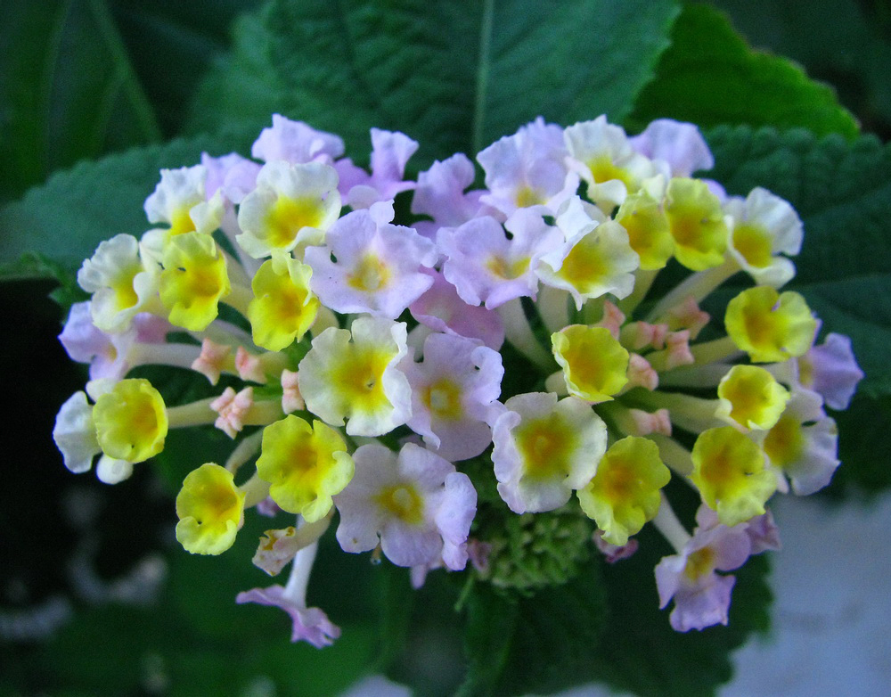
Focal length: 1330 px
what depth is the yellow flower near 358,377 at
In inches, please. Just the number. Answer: 3.1
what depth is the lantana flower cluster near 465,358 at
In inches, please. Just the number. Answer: 3.1
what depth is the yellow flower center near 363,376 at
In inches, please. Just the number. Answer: 3.1
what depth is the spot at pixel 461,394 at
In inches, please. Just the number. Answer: 3.1
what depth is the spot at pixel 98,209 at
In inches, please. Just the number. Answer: 4.1
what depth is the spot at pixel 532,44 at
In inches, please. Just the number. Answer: 4.3
